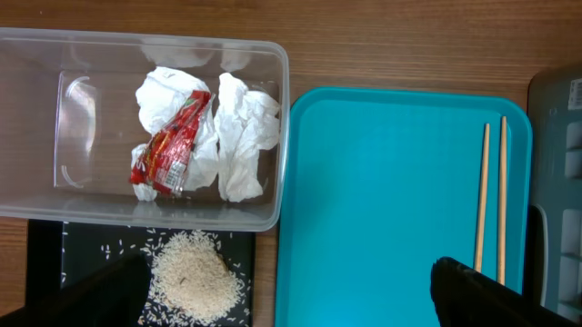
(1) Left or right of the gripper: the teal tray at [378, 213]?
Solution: right
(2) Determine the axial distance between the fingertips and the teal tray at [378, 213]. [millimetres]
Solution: 242 millimetres
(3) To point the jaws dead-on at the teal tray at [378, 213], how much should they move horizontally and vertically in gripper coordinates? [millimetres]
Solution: right 112 millimetres, then down 151 millimetres
